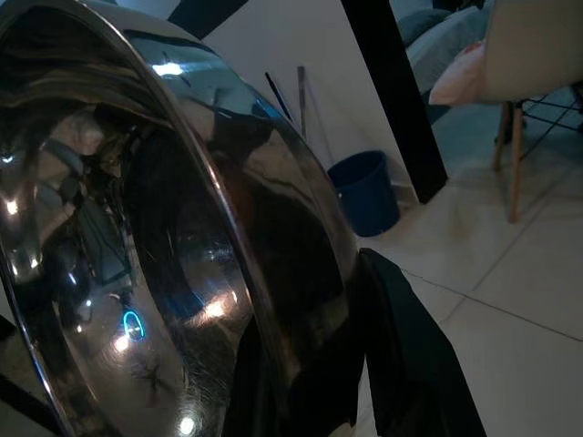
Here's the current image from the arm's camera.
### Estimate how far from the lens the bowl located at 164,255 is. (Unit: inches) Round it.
7

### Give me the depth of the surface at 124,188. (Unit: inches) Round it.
7

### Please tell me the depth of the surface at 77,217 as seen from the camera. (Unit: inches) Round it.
7

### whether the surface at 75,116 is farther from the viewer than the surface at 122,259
no

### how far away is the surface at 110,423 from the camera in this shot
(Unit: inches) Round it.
6

